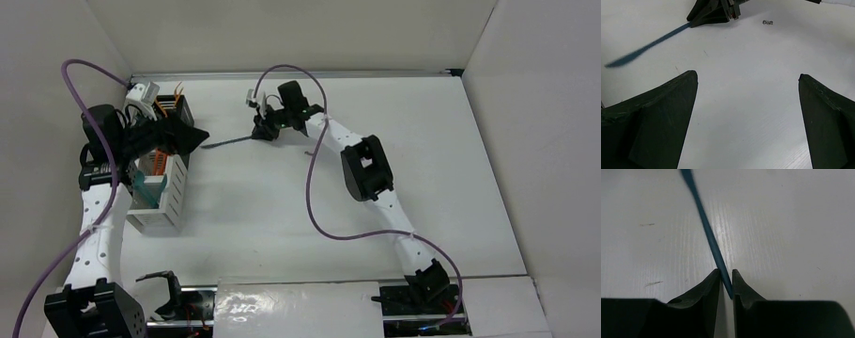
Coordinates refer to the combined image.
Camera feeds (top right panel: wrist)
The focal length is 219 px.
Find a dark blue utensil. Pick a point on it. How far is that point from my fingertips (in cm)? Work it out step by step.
Where the fingertips would meet: pixel (746, 77), depth ≈ 14.9 cm
Dark blue utensil: pixel (648, 47), depth ≈ 39.5 cm
Forward = object depth - fingertip depth = 39.5 - 14.9 = 24.6 cm
Right of the fingertips ≈ -18.7 cm
Down from the fingertips ≈ -2.6 cm
Total distance = √(forward² + right² + down²) = √(24.6² + (-18.7)² + (-2.6)²) = 31.0 cm
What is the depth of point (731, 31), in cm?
47.8
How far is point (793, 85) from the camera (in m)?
0.486
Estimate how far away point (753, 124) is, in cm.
41.5
